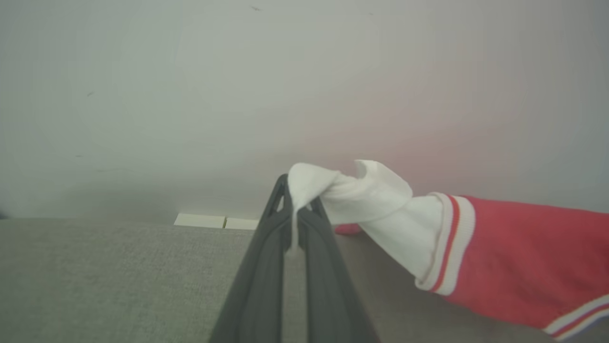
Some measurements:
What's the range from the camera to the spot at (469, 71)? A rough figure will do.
The depth at the spot at (469, 71) is 271 mm.

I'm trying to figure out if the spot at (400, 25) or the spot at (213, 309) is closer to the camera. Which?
Comparing the spot at (400, 25) and the spot at (213, 309), the smaller distance from the camera belongs to the spot at (213, 309).

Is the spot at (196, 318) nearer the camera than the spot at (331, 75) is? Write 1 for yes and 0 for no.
1

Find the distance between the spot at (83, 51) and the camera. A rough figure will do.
The z-distance from the camera to the spot at (83, 51) is 269 mm.

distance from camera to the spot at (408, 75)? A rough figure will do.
The range from the camera to the spot at (408, 75) is 279 mm.

